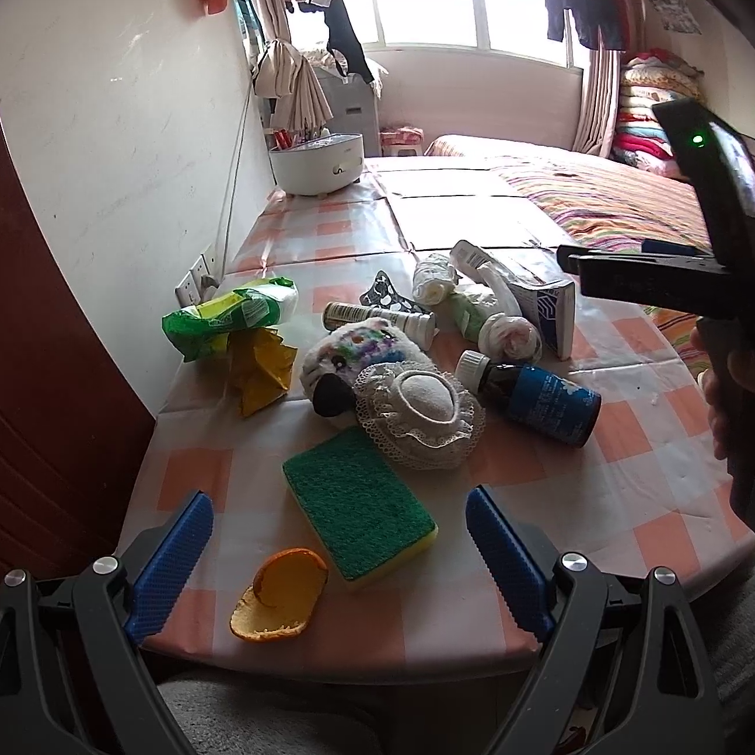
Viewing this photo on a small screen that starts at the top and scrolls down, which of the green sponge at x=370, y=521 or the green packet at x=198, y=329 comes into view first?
The green packet.
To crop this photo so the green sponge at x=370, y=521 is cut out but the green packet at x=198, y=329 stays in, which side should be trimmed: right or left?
Right.
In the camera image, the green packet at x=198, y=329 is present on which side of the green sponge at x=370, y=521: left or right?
Left.
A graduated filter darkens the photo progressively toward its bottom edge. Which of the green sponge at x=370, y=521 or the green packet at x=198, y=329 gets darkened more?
The green sponge.
